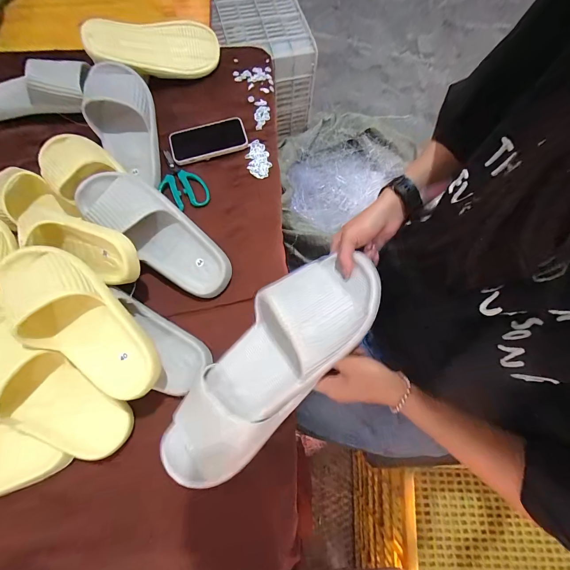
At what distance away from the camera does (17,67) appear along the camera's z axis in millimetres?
607

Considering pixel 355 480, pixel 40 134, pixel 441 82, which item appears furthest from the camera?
pixel 441 82

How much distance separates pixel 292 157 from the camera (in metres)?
0.96

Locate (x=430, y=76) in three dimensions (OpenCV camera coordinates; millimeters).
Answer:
(715, -1021, 1422)

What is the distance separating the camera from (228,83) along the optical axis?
619 millimetres

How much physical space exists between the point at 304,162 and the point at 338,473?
1.00m

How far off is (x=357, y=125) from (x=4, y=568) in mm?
1307

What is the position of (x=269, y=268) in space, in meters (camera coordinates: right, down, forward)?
(-0.029, -0.031, 0.553)

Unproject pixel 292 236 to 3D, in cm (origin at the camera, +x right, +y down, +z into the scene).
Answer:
(2.0, -13.6, 81.2)

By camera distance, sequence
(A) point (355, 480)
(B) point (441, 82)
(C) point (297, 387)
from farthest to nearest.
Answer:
1. (B) point (441, 82)
2. (A) point (355, 480)
3. (C) point (297, 387)

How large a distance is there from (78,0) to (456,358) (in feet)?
4.30

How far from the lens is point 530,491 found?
0.910ft

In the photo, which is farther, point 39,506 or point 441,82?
point 441,82

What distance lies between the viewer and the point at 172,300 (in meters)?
0.49

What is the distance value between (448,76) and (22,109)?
1.79 m

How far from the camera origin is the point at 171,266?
0.48m

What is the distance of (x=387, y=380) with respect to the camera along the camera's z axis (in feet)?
1.16

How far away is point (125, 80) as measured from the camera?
0.51m

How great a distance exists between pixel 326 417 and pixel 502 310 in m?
0.32

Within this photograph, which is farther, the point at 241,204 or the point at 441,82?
the point at 441,82

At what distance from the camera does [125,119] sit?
21.02 inches

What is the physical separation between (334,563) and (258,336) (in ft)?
2.85

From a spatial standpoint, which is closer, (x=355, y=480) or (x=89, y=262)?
(x=89, y=262)
